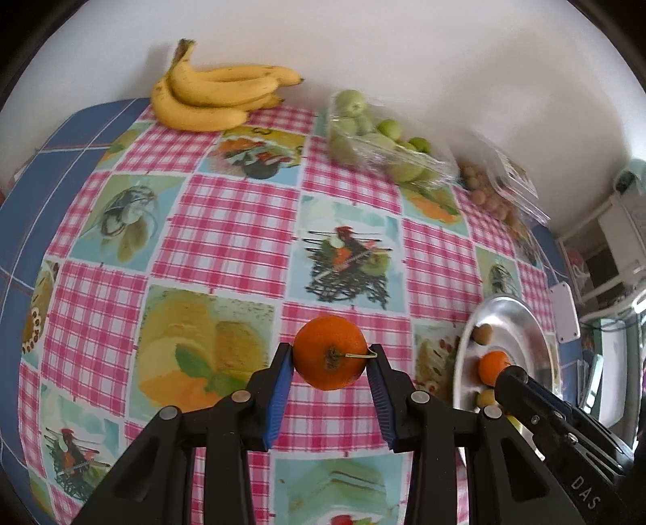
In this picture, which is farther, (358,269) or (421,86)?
(421,86)

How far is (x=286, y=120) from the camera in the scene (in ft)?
1.02

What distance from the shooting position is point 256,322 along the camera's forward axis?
0.639 ft

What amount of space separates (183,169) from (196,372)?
218 mm

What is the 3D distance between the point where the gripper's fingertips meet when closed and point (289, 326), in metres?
0.08

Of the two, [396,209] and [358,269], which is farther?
[396,209]

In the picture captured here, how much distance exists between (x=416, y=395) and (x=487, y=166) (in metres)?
0.40

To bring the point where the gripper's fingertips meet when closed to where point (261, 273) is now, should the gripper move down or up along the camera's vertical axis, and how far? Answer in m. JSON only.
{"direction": "up", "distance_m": 0.044}

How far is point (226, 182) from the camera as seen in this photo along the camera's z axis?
0.774 ft

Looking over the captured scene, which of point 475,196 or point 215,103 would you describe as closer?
point 215,103

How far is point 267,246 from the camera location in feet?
0.73

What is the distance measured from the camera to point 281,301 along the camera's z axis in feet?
0.68

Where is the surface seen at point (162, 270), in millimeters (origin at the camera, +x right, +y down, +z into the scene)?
(-146, -12, 184)

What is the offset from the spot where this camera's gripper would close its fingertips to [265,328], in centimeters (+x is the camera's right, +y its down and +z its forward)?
(-5.0, 0.1, 6.4)

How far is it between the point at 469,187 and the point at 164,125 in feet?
1.69

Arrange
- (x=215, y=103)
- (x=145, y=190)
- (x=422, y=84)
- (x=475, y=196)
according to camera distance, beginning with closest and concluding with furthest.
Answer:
(x=145, y=190) < (x=215, y=103) < (x=422, y=84) < (x=475, y=196)

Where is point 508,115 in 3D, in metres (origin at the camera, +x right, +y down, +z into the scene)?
(0.340, -0.317, 0.287)

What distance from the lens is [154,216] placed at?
0.20m

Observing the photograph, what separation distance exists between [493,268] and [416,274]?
0.16 m

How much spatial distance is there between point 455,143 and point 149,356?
54.5cm

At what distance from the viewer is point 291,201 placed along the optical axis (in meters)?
0.25

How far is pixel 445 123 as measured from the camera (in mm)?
336

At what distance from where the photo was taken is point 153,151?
22.7 centimetres

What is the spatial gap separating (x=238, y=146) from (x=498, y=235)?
0.42 meters

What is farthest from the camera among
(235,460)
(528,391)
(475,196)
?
(475,196)

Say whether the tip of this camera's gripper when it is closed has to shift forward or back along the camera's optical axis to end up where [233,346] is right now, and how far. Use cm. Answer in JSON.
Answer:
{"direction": "forward", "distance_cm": 5.1}

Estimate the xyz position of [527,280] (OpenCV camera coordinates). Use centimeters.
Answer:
(35.8, -0.6, 33.6)
